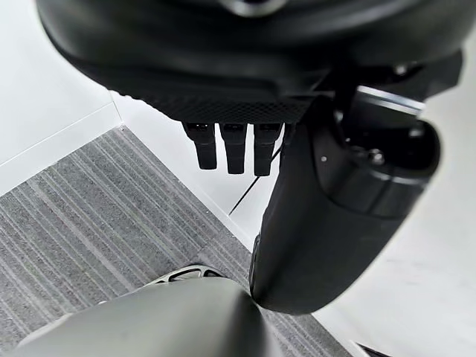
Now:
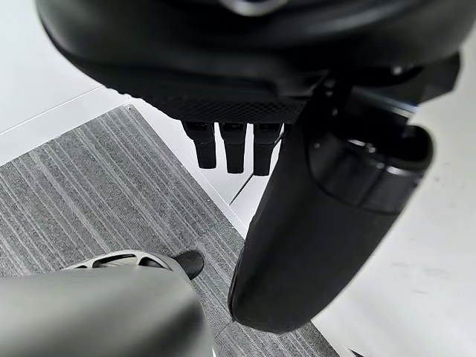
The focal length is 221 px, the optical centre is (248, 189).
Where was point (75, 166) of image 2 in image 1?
[74, 190]
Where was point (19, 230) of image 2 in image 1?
[24, 259]
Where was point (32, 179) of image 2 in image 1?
[32, 207]
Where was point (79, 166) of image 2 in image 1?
[78, 191]
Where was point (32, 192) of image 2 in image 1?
[33, 220]
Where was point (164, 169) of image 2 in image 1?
[162, 186]
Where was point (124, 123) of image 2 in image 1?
[119, 144]
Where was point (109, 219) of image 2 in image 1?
[112, 239]
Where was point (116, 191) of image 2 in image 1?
[116, 211]
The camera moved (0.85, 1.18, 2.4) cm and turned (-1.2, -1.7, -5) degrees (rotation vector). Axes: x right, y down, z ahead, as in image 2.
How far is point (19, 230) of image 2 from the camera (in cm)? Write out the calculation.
Match in image 1: (24, 259)
Lens distortion: small
With the camera's turn undone = (24, 259) rotated by (1.2, 1.7, 5) degrees = (33, 233)
Disparity in x = 33 − 19 = 14 px
Pixels from centre = 33 − 248 = -215 px
Depth = (focal length × move right − pixels from centre × move ahead) / disparity = (221 × 0.85 − (-215) × 2.4) / 14 = (187.85 − (-516)) / 14 = 703.85 / 14 = 50.3 cm
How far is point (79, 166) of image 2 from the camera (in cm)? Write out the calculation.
Match in image 1: (78, 191)
Lens distortion: small
With the camera's turn undone = (78, 191) rotated by (1.2, 1.7, 5) degrees = (89, 172)
Disparity in x = 89 − 79 = 10 px
Pixels from centre = 89 − 248 = -159 px
Depth = (focal length × move right − pixels from centre × move ahead) / disparity = (221 × 0.85 − (-159) × 2.4) / 10 = (187.85 − (-381.6)) / 10 = 569.45 / 10 = 56.9 cm
